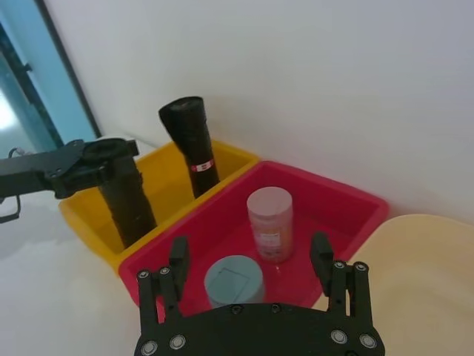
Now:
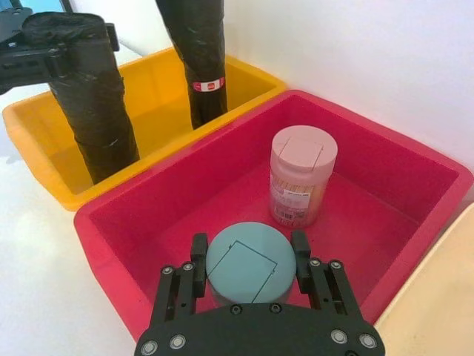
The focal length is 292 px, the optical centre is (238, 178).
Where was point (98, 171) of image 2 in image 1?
[128, 238]
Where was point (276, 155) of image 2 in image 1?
[250, 210]
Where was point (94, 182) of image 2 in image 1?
[125, 247]
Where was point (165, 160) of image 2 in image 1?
[176, 223]
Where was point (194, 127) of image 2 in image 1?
[195, 197]
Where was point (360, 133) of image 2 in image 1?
[313, 185]
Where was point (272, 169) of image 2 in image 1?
[250, 220]
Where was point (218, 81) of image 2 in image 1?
[208, 163]
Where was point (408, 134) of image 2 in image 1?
[346, 182]
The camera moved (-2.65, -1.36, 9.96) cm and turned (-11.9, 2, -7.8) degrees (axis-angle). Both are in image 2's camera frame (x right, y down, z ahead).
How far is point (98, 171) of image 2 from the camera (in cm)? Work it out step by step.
Same point in image 1: (128, 238)
Lens distortion: small
With the camera's turn undone = (128, 238) rotated by (11.9, -2, 7.8) degrees = (115, 161)
Parallax in x = 115 − 98 = 17 px
Pixels from centre = 115 − 238 = -123 px
Depth = (focal length × move right − pixels from centre × move ahead) / parallax = (292 × (-2.65) − (-123) × 9.96) / 17 = (-773.8 − (-1225.08)) / 17 = 451.28 / 17 = 26.5 cm
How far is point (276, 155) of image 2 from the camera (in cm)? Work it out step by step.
Same point in image 1: (250, 210)
Lens distortion: small
With the camera's turn undone = (250, 210) rotated by (11.9, -2, 7.8) degrees = (239, 150)
Parallax in x = 239 − 276 = -37 px
Pixels from centre = 239 − 238 = 1 px
Depth = (focal length × move right − pixels from centre × move ahead) / parallax = (292 × (-2.65) − 1 × 9.96) / (-37) = (-773.8 − 9.96) / (-37) = -783.76 / (-37) = 21.2 cm
